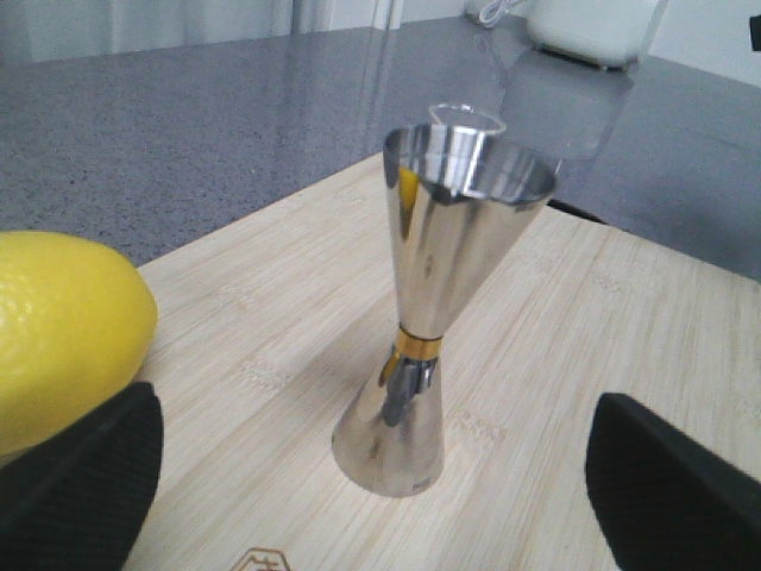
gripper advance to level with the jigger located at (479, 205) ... 4 cm
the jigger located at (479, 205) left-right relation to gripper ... Right
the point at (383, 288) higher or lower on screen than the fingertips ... Higher
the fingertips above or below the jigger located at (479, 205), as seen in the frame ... Below
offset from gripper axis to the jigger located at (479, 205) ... Right 2 cm, up 4 cm
